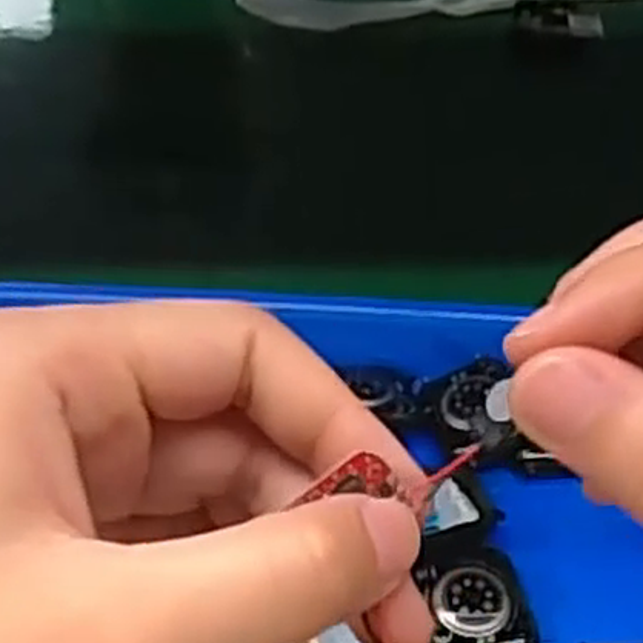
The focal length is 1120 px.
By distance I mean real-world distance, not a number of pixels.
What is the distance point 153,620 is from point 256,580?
0.048 ft

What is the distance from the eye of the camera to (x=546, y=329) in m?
0.17

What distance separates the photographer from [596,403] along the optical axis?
6.45 inches

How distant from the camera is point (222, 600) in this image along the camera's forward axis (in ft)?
0.48

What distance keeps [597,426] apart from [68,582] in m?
0.08

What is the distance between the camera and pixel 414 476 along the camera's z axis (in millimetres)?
180

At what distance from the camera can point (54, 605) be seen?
141 millimetres

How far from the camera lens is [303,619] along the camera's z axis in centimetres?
15.4

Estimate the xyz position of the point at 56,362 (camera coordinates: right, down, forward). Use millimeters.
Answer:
(-38, 6, 163)

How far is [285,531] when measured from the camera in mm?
155

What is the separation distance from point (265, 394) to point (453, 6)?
53.2cm

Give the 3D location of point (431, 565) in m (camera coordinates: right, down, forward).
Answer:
(0.035, 0.078, 0.359)

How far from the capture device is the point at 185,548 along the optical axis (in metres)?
0.15

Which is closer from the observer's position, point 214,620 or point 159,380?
point 214,620

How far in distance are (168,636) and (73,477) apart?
0.096 ft

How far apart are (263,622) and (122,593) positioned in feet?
0.07

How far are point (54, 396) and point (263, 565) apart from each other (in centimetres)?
3.9

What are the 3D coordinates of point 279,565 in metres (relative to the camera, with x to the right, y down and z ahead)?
(-0.006, 0.033, 0.152)

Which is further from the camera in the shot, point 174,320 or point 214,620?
point 174,320

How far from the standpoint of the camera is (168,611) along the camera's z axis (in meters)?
0.14
